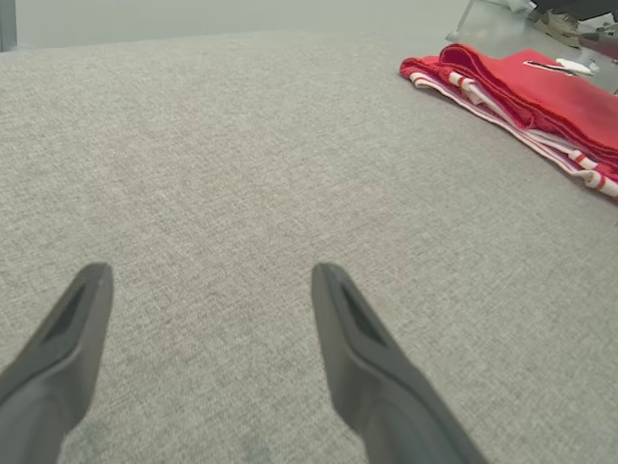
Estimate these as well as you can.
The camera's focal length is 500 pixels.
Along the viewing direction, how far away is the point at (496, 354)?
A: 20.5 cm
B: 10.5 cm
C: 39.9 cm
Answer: A
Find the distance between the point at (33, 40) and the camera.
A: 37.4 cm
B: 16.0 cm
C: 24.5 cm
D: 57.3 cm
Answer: D
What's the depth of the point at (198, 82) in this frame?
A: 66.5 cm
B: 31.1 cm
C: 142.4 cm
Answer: B
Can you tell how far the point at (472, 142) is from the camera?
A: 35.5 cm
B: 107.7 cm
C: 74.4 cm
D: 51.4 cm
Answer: A
